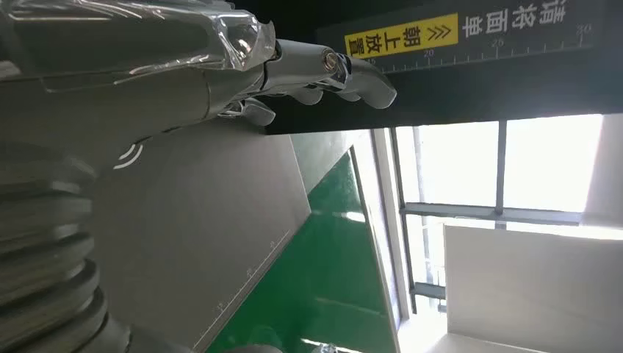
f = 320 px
[request] camera to point (436, 95) distance pls
[millimeters] Return JSON.
[reply] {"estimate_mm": 268}
[request] camera to point (554, 29) distance pls
[millimeters] Return JSON.
[reply] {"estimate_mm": 213}
[request] camera to point (353, 25) distance pls
[millimeters] Return JSON.
[reply] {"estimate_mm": 272}
[request] camera to point (309, 30) distance pls
[millimeters] Return JSON.
[reply] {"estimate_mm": 292}
[request] camera to point (334, 36) distance pls
[millimeters] Return JSON.
[reply] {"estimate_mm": 284}
[request] camera to point (408, 79) distance pls
[millimeters] Return JSON.
[reply] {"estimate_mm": 273}
[request] Distance of point (416, 42) from camera < 600 mm? Return JSON.
[reply] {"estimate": true}
[request] What is the distance between point (309, 30) and point (408, 79), measured point to point? [millimeters] Return JSON.
[reply] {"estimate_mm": 101}
